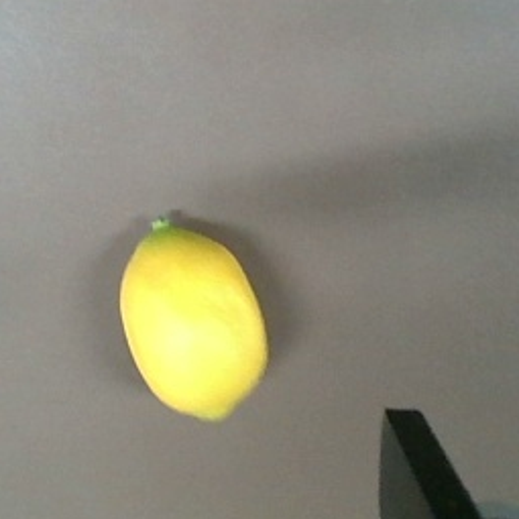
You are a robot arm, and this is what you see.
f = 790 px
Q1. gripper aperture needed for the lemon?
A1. 6.1 centimetres

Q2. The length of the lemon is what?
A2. 8.7 centimetres

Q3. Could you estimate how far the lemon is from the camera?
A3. 34.4 centimetres

